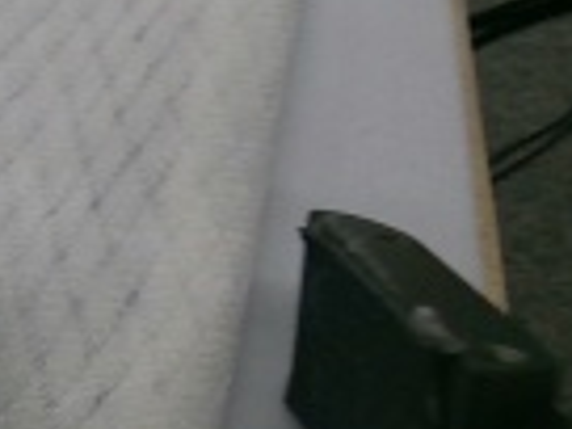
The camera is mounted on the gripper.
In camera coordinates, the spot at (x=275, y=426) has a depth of 10.9 centimetres.
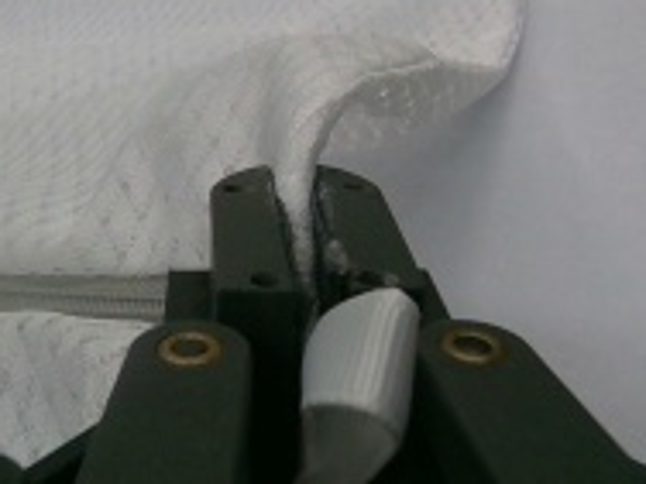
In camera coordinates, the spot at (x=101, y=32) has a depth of 29.4 centimetres.
